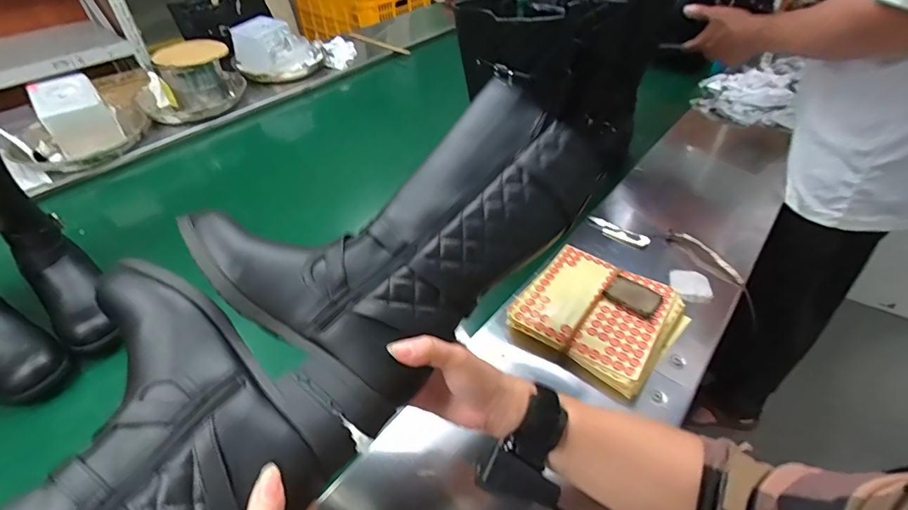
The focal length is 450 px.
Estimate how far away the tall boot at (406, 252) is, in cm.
43.6
